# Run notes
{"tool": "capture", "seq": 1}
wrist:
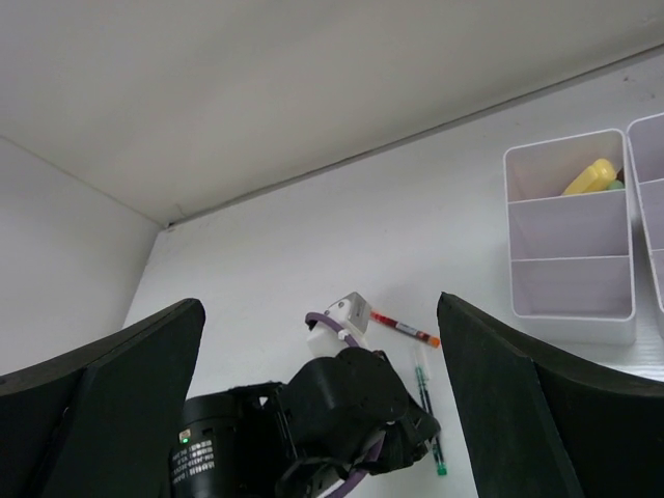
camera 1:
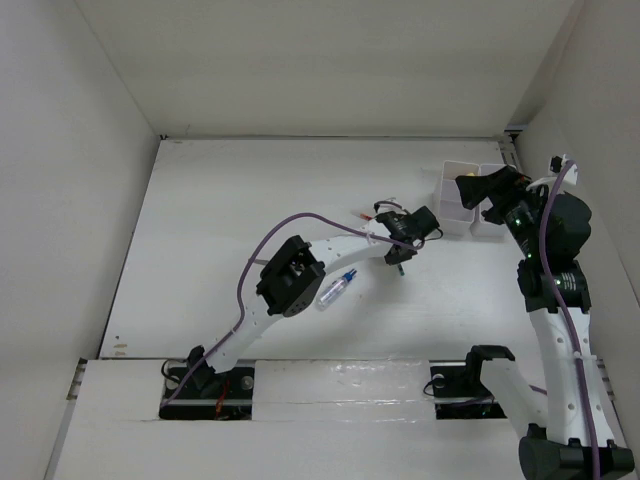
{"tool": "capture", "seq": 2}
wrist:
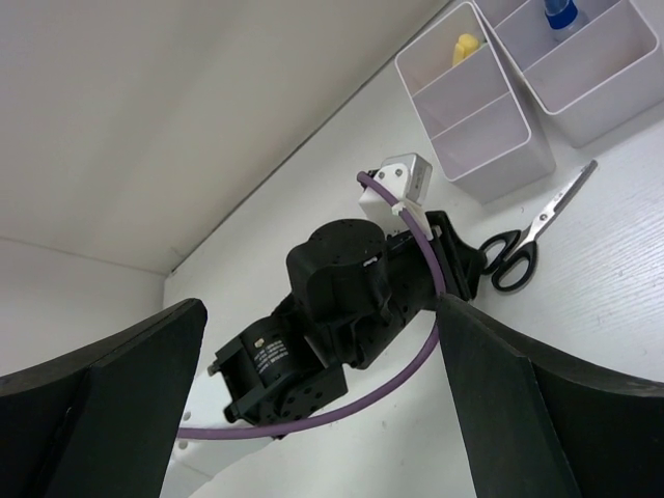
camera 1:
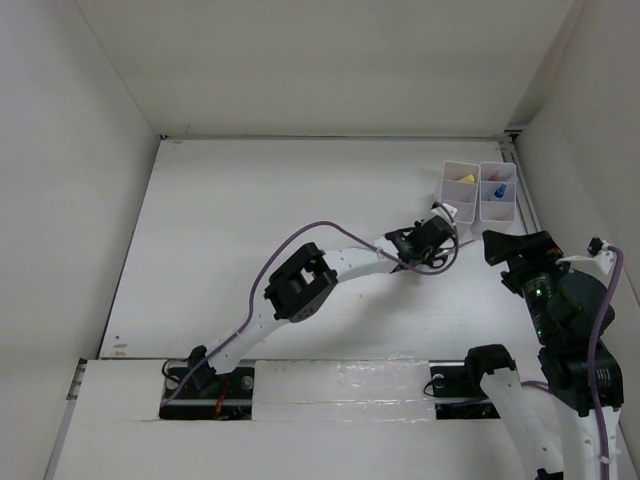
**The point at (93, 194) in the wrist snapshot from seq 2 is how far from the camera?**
86.2 centimeters

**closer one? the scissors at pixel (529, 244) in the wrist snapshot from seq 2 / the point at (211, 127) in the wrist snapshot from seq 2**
the scissors at pixel (529, 244) in the wrist snapshot from seq 2

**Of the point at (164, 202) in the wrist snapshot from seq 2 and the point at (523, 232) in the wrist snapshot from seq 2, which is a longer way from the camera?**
the point at (164, 202) in the wrist snapshot from seq 2

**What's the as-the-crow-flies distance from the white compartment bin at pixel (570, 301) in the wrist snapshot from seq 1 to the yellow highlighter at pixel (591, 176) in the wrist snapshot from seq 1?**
13.0 centimeters

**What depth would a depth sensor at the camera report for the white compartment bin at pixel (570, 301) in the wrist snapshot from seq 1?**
40.8 centimeters

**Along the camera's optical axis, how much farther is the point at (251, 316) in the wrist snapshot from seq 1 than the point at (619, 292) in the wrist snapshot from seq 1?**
30.4 centimeters

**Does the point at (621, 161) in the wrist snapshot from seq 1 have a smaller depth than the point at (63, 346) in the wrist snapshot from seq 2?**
yes

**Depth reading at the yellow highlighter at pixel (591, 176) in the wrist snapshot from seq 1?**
34.8 centimeters

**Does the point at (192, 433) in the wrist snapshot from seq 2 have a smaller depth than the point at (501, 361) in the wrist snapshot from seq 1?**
no

